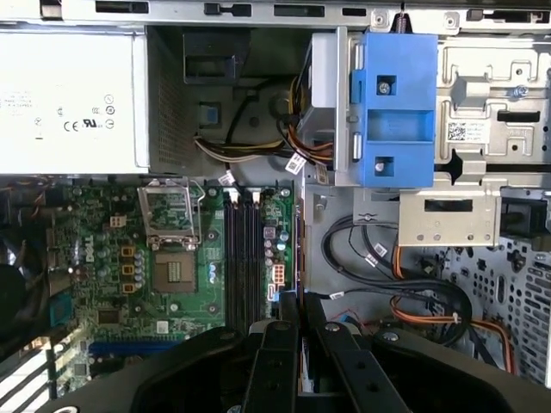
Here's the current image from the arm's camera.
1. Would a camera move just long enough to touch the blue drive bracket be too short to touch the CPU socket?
yes
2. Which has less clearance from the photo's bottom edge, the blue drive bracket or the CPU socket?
the CPU socket
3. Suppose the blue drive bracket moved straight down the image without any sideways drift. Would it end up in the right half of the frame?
yes
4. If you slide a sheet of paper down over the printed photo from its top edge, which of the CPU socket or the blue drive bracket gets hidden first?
the blue drive bracket
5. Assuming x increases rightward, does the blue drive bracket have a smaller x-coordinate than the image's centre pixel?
no
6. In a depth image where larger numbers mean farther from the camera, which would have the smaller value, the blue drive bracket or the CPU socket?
the blue drive bracket
